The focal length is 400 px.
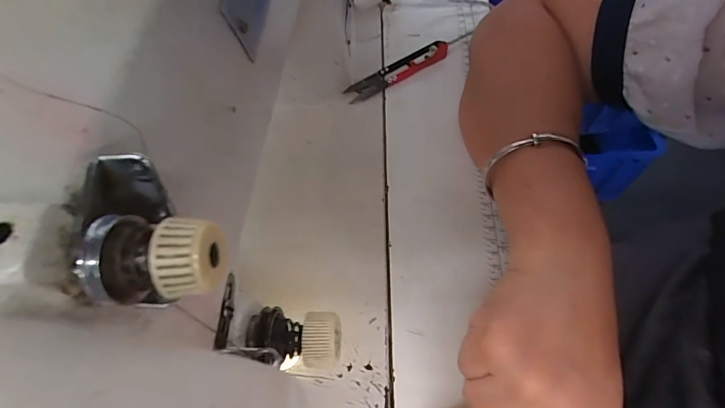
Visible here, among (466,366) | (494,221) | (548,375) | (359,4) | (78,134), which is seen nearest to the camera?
(78,134)

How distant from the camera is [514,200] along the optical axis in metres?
0.236

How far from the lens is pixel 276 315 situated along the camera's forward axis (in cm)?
15.8

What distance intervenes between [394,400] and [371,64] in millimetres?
356

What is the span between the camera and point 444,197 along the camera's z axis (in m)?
0.318

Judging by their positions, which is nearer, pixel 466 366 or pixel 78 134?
pixel 78 134

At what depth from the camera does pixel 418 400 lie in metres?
0.249

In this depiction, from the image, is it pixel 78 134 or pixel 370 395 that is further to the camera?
pixel 370 395

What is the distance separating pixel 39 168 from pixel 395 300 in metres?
0.232

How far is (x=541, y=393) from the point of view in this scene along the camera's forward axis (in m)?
0.170

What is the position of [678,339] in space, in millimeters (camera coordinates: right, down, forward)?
(273, 117, 338)

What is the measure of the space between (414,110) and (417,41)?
10.0cm

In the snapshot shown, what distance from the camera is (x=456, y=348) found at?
26.3cm

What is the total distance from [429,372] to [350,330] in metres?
0.059

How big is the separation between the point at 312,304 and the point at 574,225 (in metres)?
0.177

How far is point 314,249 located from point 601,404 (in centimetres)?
20.5

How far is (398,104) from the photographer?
1.192 feet

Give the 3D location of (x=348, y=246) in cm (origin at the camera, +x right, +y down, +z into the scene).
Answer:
(-1.1, 3.3, 31.0)

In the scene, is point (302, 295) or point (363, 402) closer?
point (363, 402)

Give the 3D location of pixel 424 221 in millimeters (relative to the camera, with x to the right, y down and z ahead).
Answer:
(48, 13, 310)

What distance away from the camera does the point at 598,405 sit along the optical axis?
171 millimetres

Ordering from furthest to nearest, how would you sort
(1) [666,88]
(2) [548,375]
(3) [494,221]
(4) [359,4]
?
(4) [359,4], (3) [494,221], (1) [666,88], (2) [548,375]

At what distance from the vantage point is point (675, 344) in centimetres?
33.7
